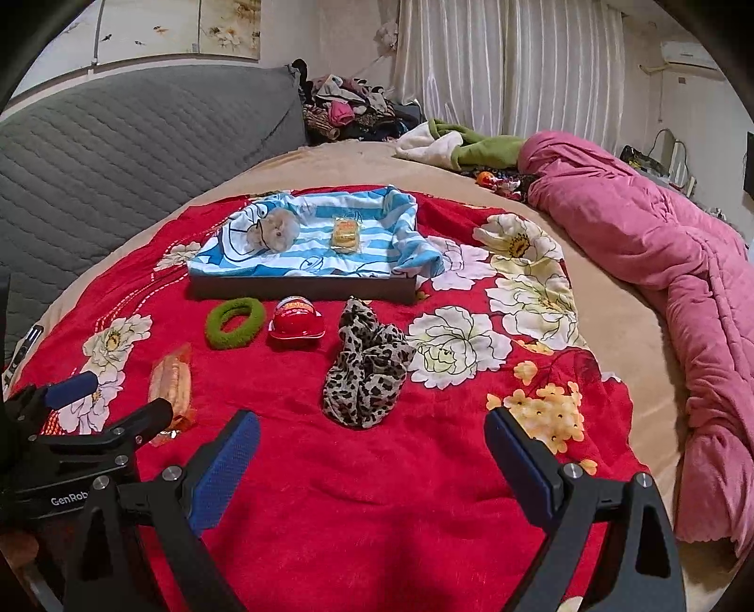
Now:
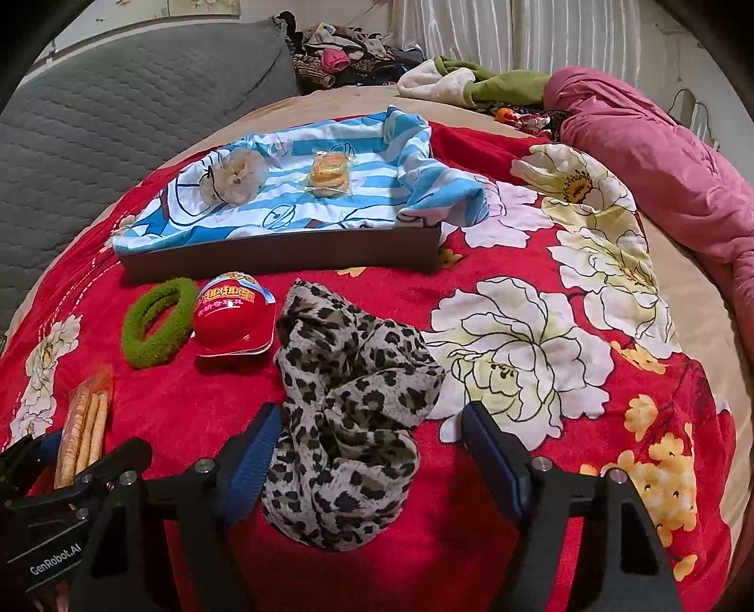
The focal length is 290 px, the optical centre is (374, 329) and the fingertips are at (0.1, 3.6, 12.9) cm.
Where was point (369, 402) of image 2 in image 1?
[385, 353]
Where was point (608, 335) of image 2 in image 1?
[516, 337]
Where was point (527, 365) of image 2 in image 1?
[460, 350]
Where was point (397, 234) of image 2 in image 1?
[391, 281]
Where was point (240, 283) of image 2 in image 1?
[304, 302]
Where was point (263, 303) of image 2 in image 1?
[315, 315]
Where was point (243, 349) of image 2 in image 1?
[309, 335]
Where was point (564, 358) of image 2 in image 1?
[482, 346]
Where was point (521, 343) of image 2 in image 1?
[457, 339]
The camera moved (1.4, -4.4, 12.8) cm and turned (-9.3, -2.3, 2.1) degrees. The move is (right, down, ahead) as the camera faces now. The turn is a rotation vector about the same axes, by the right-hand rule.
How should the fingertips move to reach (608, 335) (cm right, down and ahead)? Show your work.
Match in image 1: (516, 337)
Lens distortion: too large to triangulate
Depth by eye ≈ 13.3 cm
Right of the camera ≈ 14.1 cm
Down from the camera ≈ 0.4 cm
Offset = (right, down, depth) − fingertips = (14.1, 0.4, 13.3) − (0.1, 3.6, 12.9) = (14.0, -3.2, 0.4) cm
Between the fingers? no
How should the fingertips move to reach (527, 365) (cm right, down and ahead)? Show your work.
Match in image 1: (460, 350)
Lens distortion: noticeable, but triangulation still works here
Corrected for the turn = (460, 350) rotated by (9.3, 2.3, -2.1) degrees = (473, 299)
Disparity in y = 299 − 365 = -66 px
Pixels from centre = 299 − 329 = -30 px
Depth = (focal length × move down − pixels from centre × move ahead) ÷ disparity = (290 × (-4.4) − (-30) × 12.8) ÷ (-66) = (-1276 − (-384)) ÷ (-66) = -892 ÷ (-66) = 13.5 cm
Right of the camera ≈ 7.9 cm
Down from the camera ≈ 1.9 cm
Offset = (right, down, depth) − fingertips = (7.9, 1.9, 13.5) − (0.1, 3.6, 12.9) = (7.8, -1.7, 0.6) cm
Between the fingers? no
